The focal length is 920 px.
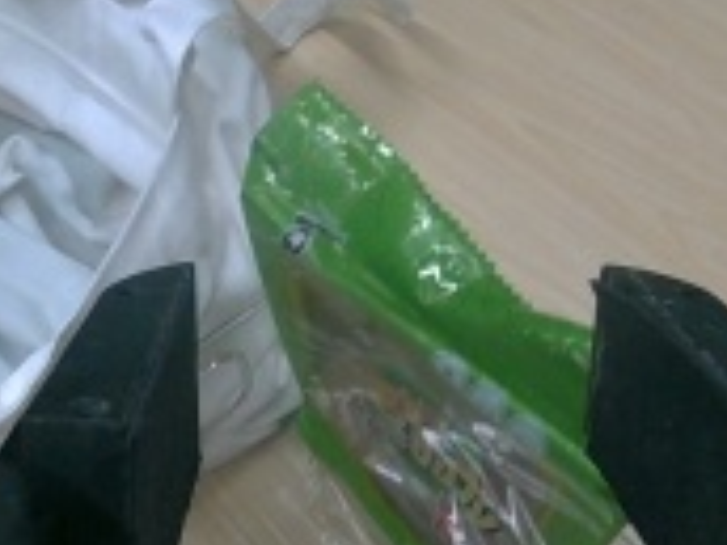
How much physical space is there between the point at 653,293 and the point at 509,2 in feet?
1.283

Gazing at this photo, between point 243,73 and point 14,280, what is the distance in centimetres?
12.1

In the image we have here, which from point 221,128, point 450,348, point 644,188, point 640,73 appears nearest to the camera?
point 450,348

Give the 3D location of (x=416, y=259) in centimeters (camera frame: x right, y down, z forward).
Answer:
(1.0, -0.3, 18.6)

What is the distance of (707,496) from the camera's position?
79 mm

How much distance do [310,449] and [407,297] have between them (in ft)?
0.480

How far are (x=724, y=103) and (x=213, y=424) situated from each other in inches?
10.43

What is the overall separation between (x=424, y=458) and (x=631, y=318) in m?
0.134

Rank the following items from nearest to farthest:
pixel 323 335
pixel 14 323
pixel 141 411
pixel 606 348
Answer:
pixel 141 411, pixel 606 348, pixel 323 335, pixel 14 323

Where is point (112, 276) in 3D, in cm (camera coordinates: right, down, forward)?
(-6.6, 0.1, 23.6)

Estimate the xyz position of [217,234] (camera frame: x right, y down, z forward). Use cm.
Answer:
(-4.3, -1.1, 26.9)

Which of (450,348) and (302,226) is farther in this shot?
(302,226)

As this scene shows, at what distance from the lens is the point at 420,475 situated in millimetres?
230

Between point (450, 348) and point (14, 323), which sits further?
point (14, 323)

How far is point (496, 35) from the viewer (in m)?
0.445

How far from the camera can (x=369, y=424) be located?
9.53 inches

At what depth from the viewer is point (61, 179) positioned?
364 mm

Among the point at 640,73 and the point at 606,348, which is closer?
the point at 606,348

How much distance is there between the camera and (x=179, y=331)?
88 millimetres

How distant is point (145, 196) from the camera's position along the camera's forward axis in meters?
0.247

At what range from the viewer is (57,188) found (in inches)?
14.27

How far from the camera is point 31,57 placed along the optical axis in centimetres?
37.1

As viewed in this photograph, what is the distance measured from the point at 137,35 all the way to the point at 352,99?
12.5 cm
